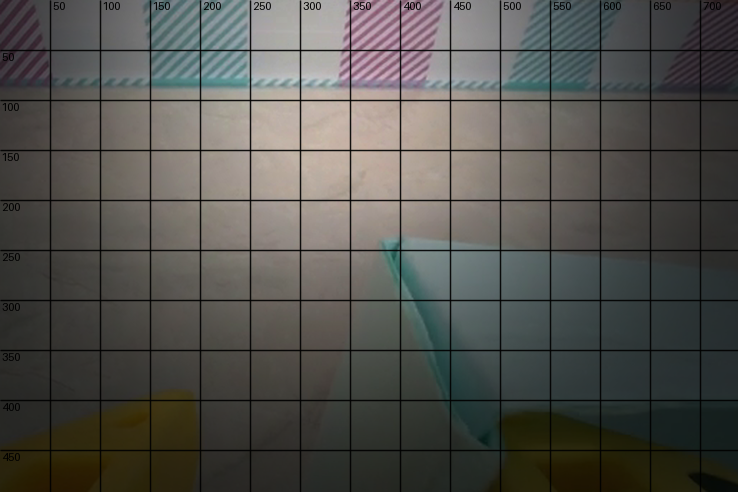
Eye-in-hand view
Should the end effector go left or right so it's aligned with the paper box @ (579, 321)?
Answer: right
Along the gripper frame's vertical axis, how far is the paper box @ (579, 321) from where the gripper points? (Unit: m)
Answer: up 0.021
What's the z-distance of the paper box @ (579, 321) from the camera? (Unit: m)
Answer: 0.082
